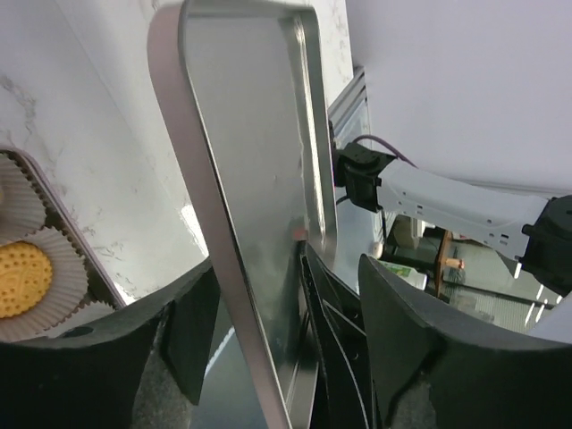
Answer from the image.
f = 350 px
For the fingertips to be even with the round orange cookie, the arm must advance 1.5 inches.
